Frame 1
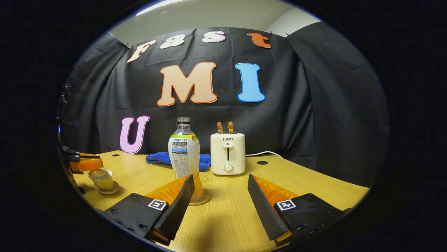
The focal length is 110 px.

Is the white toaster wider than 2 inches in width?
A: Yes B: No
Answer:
A
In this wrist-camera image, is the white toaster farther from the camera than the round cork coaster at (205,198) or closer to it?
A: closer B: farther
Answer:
B
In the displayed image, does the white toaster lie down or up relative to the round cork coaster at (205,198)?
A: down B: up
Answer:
B
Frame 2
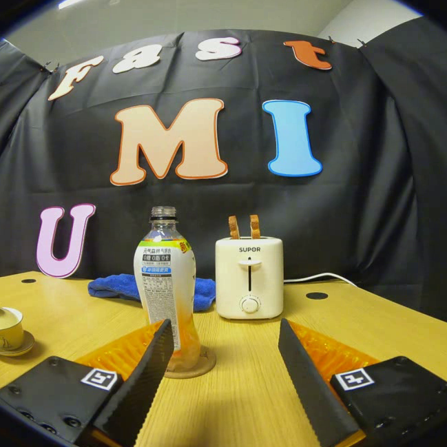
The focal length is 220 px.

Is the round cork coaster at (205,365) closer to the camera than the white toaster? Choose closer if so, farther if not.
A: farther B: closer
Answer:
B
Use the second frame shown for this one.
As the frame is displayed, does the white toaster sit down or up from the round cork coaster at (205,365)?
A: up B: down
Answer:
A
